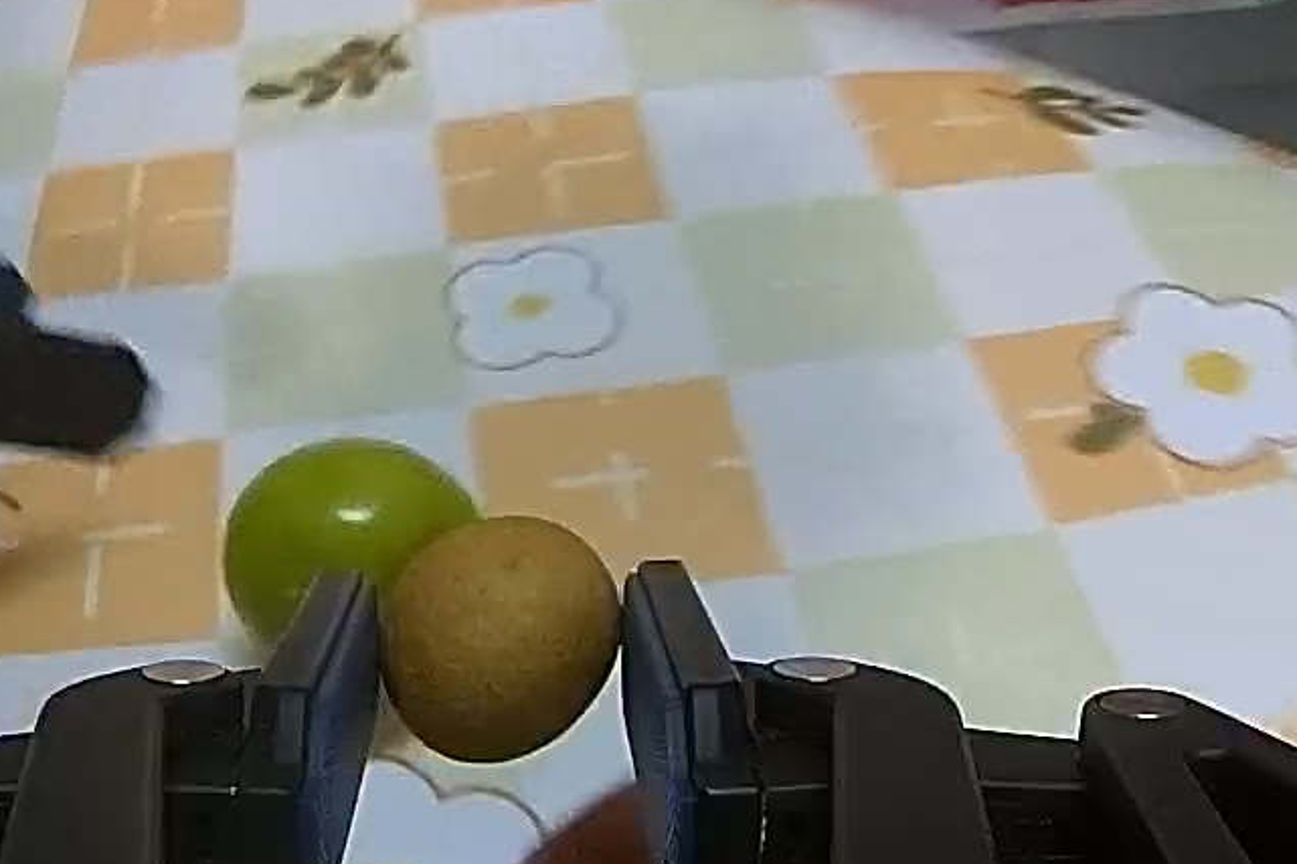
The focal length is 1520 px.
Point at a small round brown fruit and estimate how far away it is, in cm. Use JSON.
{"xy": [494, 630], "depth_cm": 12.8}
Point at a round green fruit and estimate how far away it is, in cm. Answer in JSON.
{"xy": [349, 502], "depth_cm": 25.2}
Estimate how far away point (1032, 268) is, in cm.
33.5
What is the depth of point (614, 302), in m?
0.344
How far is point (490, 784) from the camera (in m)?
0.253
